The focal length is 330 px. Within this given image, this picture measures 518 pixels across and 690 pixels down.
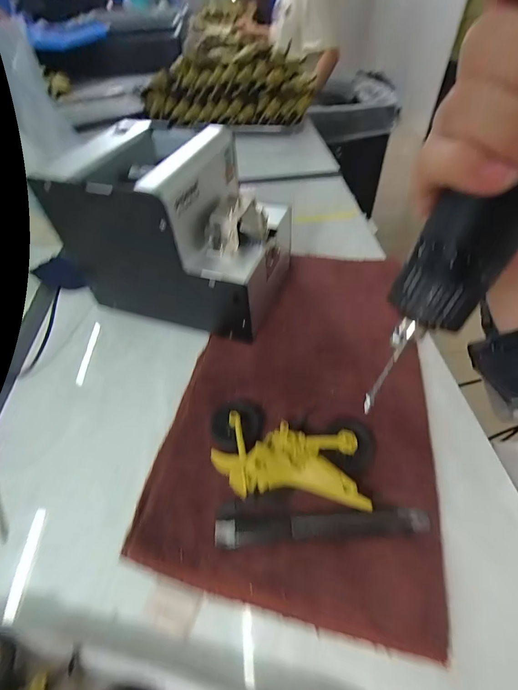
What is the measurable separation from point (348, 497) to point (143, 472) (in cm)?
15.3

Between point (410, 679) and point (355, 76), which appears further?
point (355, 76)

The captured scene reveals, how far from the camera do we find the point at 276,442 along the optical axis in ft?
0.780

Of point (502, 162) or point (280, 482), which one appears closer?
point (502, 162)

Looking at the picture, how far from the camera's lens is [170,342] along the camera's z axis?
0.325 metres

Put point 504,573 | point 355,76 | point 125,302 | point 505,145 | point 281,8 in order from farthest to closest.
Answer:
point 355,76 > point 281,8 > point 125,302 > point 504,573 > point 505,145

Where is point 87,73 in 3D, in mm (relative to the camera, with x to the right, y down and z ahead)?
(-568, -900, 1087)

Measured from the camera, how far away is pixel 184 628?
0.617 feet

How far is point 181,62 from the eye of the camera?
2.034 ft

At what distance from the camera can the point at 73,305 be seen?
0.352m

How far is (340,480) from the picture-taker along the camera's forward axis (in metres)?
0.217

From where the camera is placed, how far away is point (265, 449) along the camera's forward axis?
0.227 meters

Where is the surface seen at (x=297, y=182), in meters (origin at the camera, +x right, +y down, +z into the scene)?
(0.063, -0.267, 0.537)

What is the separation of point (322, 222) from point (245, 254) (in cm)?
23.0

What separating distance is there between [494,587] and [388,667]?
0.078 m

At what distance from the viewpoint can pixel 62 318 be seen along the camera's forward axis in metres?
0.342

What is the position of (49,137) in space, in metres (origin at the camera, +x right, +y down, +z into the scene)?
(-0.294, -0.292, 0.460)

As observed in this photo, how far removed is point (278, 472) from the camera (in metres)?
0.222

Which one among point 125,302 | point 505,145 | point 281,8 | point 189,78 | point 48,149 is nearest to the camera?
point 505,145

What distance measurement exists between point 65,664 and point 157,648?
1.79 inches

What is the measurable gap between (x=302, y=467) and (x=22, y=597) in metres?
0.182

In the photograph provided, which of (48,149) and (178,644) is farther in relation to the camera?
(48,149)

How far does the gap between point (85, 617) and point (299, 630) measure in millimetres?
122
